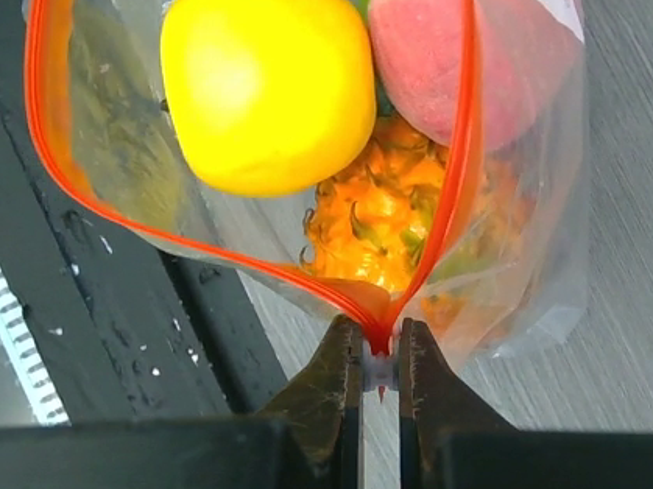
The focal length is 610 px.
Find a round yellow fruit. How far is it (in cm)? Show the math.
Position in the image: (265, 50)
Edge pixels: (165, 94), (372, 65)
Apparent size = √((372 - 165)² + (94 - 65)²) = 209 px
Actual size ≈ 6.6 cm
Depth = focal length × actual size / apparent size = 610 × 6.6 / 209 = 19.3 cm
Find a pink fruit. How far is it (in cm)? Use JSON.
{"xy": [415, 7], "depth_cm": 19.3}
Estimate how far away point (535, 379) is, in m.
0.37
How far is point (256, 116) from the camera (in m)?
0.19
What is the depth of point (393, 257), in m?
0.22
